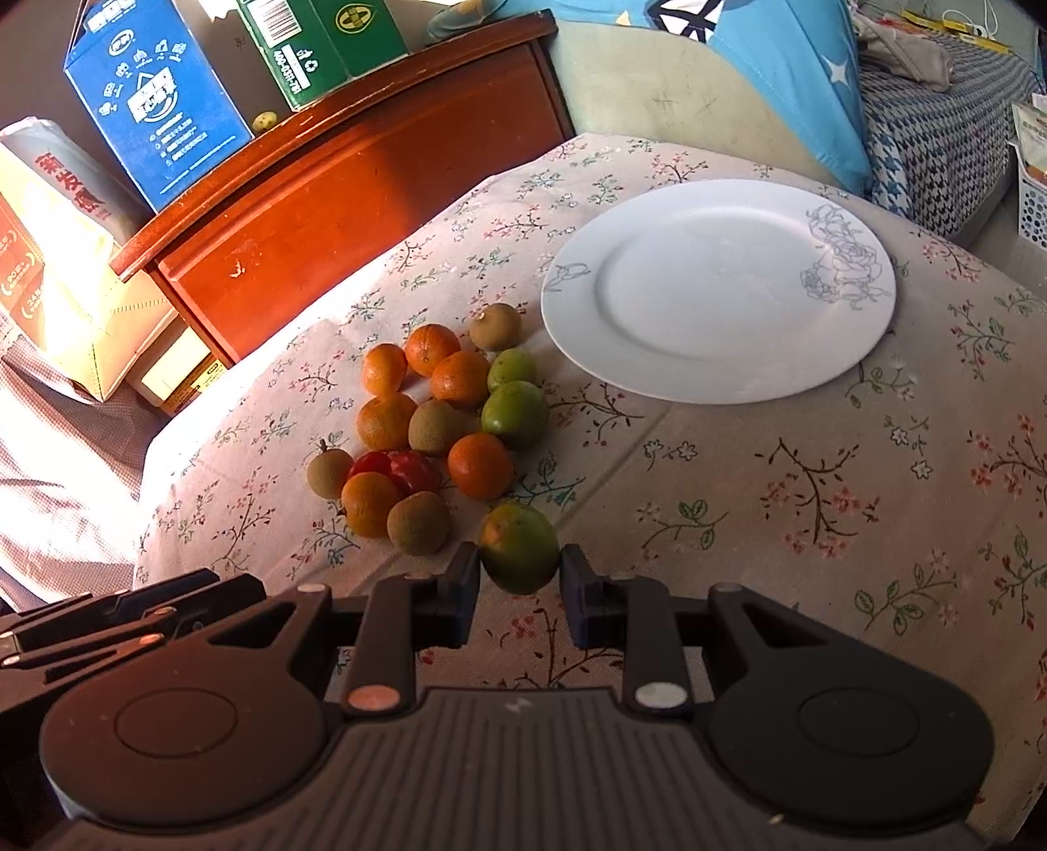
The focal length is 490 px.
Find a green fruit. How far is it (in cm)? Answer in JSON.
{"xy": [517, 539], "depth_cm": 13.9}
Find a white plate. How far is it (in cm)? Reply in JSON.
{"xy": [707, 290], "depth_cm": 24.6}
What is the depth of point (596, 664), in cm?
15.5
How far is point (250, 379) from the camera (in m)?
0.391
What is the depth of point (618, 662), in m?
0.153
